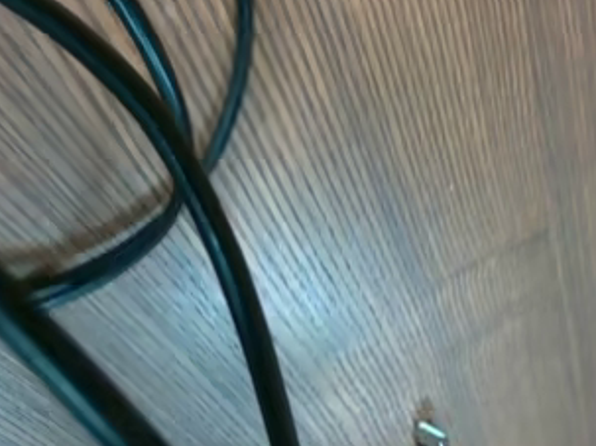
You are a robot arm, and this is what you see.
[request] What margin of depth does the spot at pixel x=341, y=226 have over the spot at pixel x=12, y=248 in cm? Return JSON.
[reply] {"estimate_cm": 3}
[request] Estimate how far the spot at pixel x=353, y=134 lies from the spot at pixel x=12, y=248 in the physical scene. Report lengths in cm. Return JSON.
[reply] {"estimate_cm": 8}
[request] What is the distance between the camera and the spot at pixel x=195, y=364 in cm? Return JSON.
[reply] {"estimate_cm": 18}
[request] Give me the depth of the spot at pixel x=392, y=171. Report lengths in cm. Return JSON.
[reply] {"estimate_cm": 17}
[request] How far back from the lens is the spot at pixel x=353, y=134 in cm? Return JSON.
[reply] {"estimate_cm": 16}
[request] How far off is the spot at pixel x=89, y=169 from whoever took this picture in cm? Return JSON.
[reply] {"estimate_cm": 14}
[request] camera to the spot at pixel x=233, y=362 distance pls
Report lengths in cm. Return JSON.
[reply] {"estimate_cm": 19}
